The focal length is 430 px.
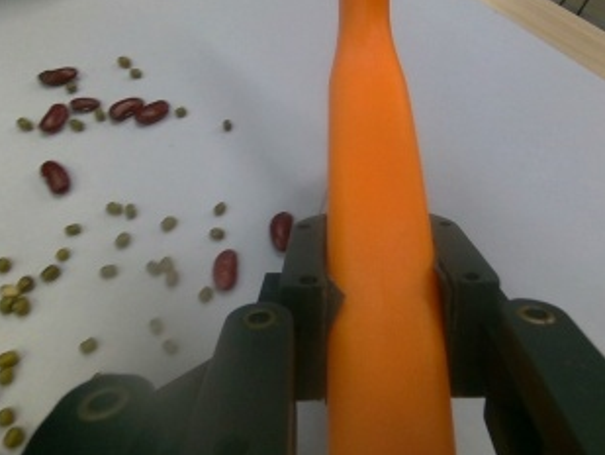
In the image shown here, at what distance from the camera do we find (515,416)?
2.45 inches

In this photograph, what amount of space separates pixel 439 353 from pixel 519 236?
0.12m

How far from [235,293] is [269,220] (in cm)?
3.2

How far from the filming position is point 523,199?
18.6 centimetres

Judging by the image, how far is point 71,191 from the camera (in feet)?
0.55

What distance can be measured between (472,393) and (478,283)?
0.02m

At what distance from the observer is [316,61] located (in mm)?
222

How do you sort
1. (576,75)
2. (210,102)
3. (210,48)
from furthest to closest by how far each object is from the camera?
(576,75) → (210,48) → (210,102)

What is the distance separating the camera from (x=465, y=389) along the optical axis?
76 millimetres

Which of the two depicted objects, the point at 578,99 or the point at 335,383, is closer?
the point at 335,383

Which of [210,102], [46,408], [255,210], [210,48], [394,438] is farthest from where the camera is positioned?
[210,48]

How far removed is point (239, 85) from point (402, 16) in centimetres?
11.8

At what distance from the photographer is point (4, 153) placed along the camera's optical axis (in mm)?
173

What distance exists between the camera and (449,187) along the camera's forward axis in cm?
18.5

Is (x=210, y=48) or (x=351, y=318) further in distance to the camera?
(x=210, y=48)

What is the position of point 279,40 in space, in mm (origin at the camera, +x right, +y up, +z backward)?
(-12, 100, -229)

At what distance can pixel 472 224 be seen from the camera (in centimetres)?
17.5

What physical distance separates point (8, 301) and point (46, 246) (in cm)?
2.2

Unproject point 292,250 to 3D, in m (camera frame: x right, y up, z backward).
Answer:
(-0.002, -0.005, -0.090)

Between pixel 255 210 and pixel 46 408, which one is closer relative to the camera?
pixel 46 408

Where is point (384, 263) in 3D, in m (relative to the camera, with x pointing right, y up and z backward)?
(0.016, -0.007, -0.079)

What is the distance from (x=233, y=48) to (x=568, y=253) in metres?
0.19

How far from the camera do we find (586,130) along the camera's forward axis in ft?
0.70
